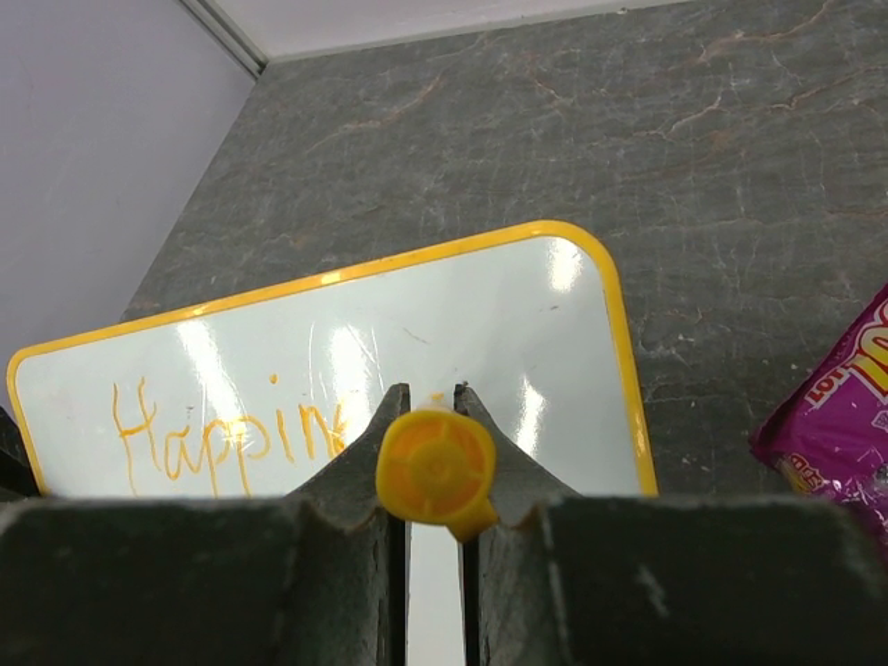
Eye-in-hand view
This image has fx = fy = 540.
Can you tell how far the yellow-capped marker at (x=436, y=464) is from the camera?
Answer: about 3.2 inches
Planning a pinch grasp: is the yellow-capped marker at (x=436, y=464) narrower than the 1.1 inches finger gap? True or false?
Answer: true
